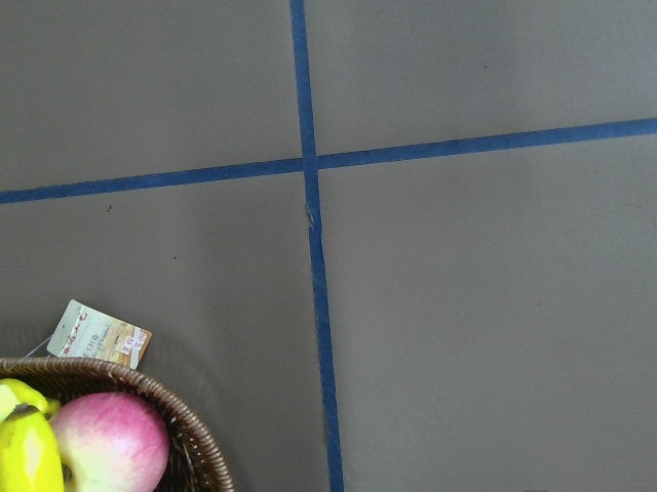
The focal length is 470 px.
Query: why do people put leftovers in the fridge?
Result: the cold slows down germs so the food stays good for longer.
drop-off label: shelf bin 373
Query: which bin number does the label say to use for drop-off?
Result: 373
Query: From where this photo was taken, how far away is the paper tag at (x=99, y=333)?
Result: 36.1cm
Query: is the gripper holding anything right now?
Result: no, nothing that can be seen
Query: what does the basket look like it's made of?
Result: woven wicker
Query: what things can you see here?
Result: a basket, a pink apple, yellow bananas, a tag and blue lines on a grey surface
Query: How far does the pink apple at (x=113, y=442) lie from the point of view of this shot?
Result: 29.6cm
